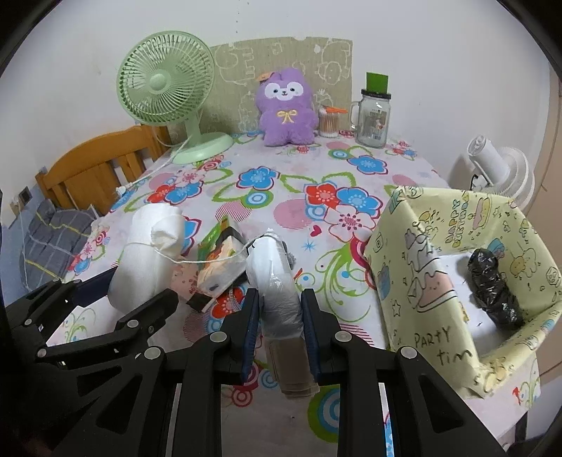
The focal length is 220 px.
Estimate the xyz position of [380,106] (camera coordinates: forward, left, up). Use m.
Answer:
(0.375, -0.226, 0.300)

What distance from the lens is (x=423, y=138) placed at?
0.532 m

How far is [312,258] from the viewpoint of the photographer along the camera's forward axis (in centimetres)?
23.3

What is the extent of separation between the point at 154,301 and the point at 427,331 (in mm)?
166

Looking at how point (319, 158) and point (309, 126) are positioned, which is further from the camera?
point (309, 126)

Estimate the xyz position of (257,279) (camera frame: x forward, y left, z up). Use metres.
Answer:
(0.116, 0.012, -0.021)

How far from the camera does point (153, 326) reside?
0.104 metres

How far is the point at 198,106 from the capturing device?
360mm

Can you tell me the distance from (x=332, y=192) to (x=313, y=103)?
0.356 meters

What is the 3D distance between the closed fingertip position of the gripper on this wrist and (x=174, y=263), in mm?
76

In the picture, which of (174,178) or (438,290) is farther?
(174,178)

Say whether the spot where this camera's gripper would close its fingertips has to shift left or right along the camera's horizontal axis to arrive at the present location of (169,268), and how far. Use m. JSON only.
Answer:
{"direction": "left", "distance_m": 0.075}

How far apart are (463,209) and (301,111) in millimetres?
398

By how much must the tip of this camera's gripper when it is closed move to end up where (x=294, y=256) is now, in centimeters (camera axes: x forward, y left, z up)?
(10.8, -1.6, 1.9)

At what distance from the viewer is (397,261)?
145 millimetres

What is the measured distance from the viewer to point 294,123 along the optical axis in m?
0.429

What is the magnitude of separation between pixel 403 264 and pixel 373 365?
96 millimetres

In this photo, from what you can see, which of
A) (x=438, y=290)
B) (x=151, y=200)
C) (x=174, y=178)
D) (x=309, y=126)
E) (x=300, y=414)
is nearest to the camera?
(x=438, y=290)

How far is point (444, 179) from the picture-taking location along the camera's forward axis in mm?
622

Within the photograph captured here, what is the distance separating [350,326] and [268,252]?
0.375 ft

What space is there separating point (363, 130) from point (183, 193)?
41.2cm

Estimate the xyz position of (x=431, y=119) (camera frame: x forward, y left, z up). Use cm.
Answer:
(47.9, -48.4, 38.5)

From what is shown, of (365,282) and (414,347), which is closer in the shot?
(414,347)

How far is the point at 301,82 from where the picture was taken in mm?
420

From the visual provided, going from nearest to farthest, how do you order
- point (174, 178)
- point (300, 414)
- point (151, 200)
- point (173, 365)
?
point (173, 365) < point (300, 414) < point (151, 200) < point (174, 178)

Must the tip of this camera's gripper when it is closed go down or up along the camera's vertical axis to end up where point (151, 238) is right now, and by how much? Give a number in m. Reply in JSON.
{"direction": "up", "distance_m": 0.038}

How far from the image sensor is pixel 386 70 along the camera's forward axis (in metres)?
0.403
